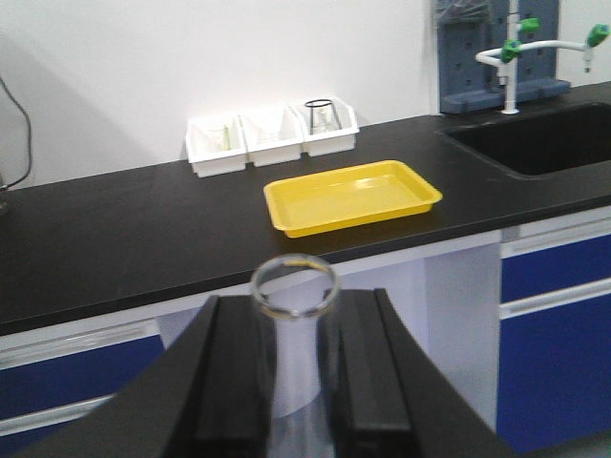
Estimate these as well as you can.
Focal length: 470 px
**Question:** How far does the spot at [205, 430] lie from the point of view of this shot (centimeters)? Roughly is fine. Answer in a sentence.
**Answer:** The spot at [205, 430] appears at a camera distance of 8 cm.

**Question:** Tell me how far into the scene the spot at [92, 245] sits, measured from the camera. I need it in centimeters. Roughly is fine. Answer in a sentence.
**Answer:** The estimated depth of the spot at [92, 245] from the camera is 98 cm.

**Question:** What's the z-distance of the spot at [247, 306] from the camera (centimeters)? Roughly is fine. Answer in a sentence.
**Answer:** From the lens, the spot at [247, 306] is about 11 cm away.

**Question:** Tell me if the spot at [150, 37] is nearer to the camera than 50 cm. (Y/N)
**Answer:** N.

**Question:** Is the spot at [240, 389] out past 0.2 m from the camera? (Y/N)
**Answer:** N.

